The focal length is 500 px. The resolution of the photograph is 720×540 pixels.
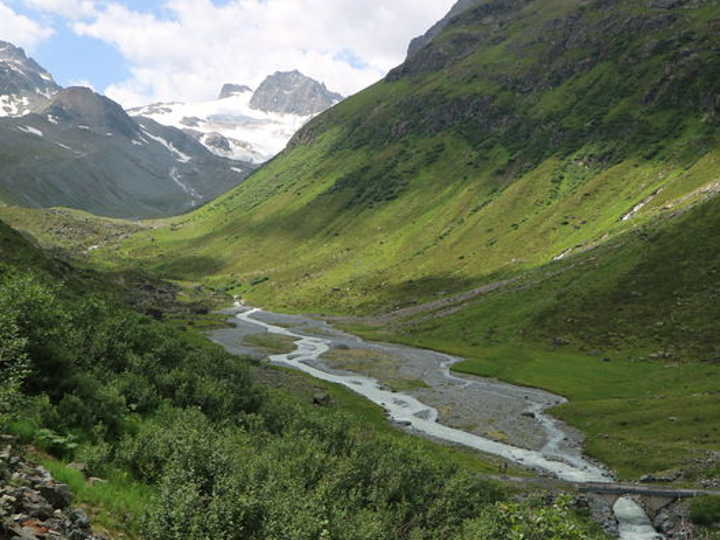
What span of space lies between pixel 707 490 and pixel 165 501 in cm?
5561

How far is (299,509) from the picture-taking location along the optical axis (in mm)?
16935

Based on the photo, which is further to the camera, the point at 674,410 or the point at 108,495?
the point at 674,410

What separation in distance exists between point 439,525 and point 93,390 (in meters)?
18.0

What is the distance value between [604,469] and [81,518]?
2487 inches

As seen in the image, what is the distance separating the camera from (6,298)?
21.8 meters

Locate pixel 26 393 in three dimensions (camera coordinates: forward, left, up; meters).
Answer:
(21.62, 14.00, -5.19)

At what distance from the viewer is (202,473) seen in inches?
707

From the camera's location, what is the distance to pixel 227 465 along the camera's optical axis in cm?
1851

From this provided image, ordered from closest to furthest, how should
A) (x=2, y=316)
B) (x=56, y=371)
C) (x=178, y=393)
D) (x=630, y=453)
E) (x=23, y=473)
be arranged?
(x=23, y=473)
(x=2, y=316)
(x=56, y=371)
(x=178, y=393)
(x=630, y=453)

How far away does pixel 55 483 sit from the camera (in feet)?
48.3

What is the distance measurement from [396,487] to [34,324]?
19.2 m

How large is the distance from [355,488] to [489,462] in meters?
41.7

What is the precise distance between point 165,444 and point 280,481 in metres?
4.93

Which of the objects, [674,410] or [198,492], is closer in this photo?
[198,492]

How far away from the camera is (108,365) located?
31.5m

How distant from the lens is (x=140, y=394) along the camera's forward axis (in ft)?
93.4

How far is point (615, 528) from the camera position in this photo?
44482 millimetres

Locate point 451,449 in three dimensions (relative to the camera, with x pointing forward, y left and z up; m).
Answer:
(64.84, -12.09, -23.54)

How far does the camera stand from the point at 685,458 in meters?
57.5

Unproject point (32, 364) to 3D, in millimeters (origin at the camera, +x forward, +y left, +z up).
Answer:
(22144, 14108, -4076)

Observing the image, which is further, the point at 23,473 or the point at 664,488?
the point at 664,488

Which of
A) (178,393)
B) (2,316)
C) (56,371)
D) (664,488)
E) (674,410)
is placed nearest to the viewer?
(2,316)
